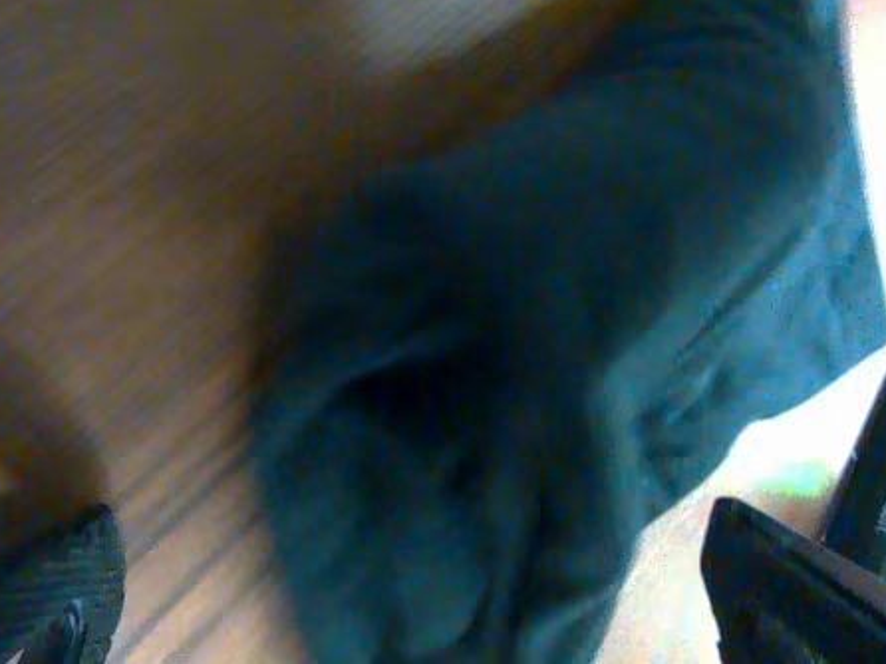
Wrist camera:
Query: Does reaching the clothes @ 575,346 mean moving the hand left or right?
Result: right
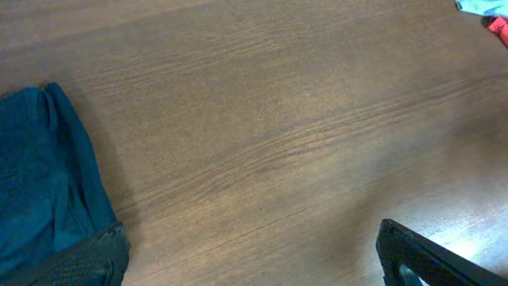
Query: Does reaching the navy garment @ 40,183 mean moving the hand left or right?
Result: left
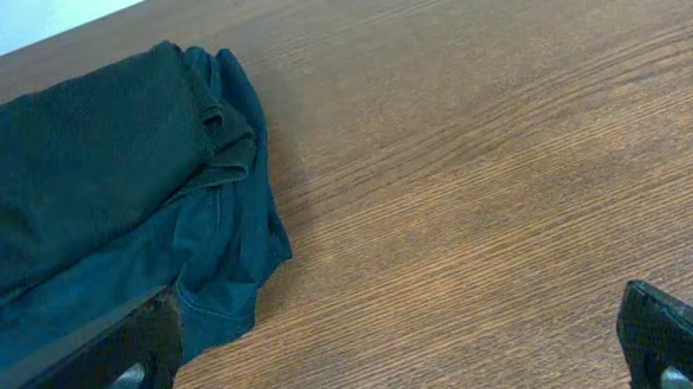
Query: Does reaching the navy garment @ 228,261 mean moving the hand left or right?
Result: left
